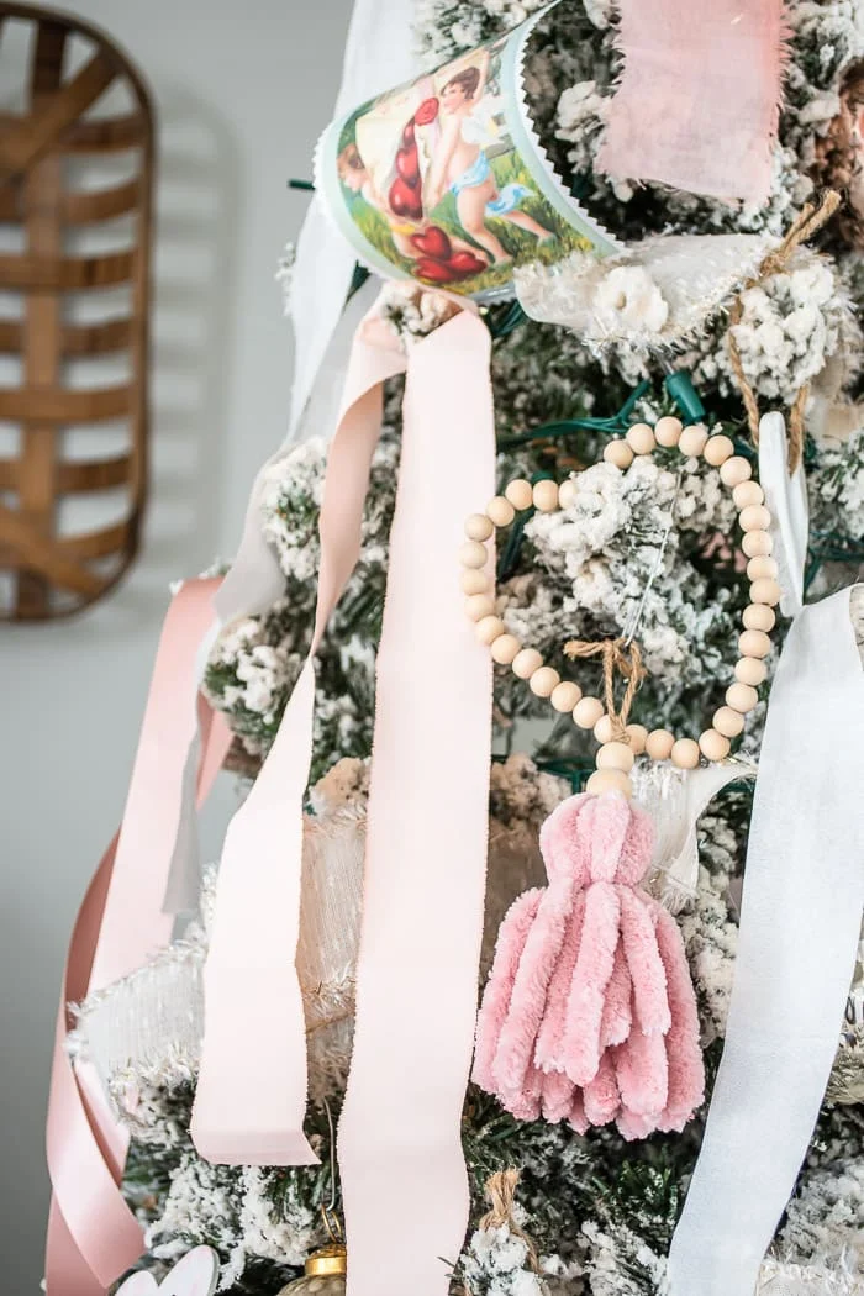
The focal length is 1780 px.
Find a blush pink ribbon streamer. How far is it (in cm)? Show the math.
Position in the image: (402, 848)
Edges: (348, 1284), (442, 327)
Span in pixels = sqrt((442 - 348)**2 + (1284 - 327)**2) = 962 px
True span ~ 33.6 cm
Depth = focal length * true span / span in pixels = 1780 * 33.6 / 962 = 62.2 cm
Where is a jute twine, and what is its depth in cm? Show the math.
Position in the image: (763, 273)
Edges: (758, 443), (810, 203)
Span in pixels = sqrt((810 - 758)**2 + (443 - 203)**2) = 246 px
True span ~ 8.5 cm
Depth = focal length * true span / span in pixels = 1780 * 8.5 / 246 = 61.5 cm
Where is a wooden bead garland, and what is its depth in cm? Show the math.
Position in the image: (569, 691)
Edges: (623, 795), (644, 423)
Span in pixels = sqrt((644 - 623)**2 + (795 - 423)**2) = 373 px
True span ~ 12.8 cm
Depth = focal length * true span / span in pixels = 1780 * 12.8 / 373 = 61.1 cm
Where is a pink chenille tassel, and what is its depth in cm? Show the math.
Position in the image: (591, 985)
Edges: (588, 796), (596, 1122)
Span in pixels = sqrt((596 - 588)**2 + (1122 - 796)**2) = 326 px
True span ~ 10.2 cm
Depth = focal length * true span / span in pixels = 1780 * 10.2 / 326 = 55.7 cm
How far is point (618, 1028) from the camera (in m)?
0.543
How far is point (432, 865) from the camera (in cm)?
62.3
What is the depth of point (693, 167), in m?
0.610
